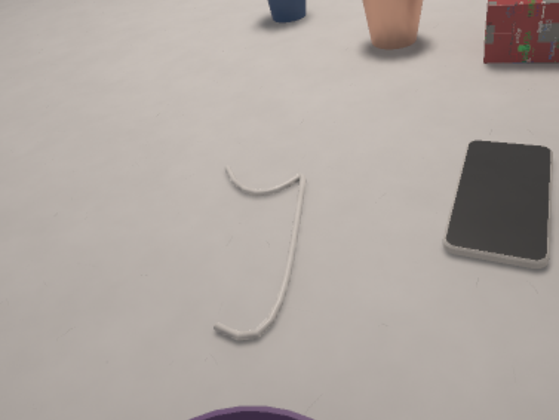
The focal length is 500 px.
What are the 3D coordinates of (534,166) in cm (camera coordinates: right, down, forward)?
(21.7, -3.8, 43.5)

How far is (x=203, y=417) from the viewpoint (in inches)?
10.54

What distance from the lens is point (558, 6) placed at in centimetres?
54.0

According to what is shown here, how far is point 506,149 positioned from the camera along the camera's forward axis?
460 mm

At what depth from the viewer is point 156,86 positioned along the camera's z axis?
2.322ft

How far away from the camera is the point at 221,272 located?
16.10 inches

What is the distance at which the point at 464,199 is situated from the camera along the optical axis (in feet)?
1.370

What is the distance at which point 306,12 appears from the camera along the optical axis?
2.745 feet

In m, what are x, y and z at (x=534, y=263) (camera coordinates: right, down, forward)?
(0.177, 0.036, 0.360)

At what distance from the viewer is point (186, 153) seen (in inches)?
21.88

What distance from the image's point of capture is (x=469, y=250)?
0.377m
